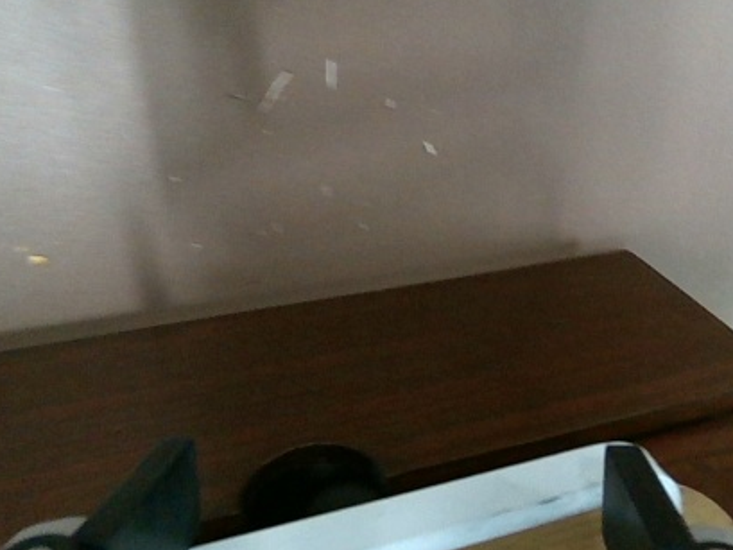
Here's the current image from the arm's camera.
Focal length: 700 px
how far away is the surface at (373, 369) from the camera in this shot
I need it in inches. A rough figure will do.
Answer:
It's about 9 in away.
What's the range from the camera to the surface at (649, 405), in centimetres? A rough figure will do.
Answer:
It's roughly 21 cm from the lens.
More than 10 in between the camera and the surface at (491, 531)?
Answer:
No
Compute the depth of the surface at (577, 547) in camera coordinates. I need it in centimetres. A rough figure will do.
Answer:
About 16 cm.
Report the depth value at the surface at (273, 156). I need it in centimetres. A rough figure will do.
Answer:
Estimated at 26 cm.
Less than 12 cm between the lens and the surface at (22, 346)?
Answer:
No
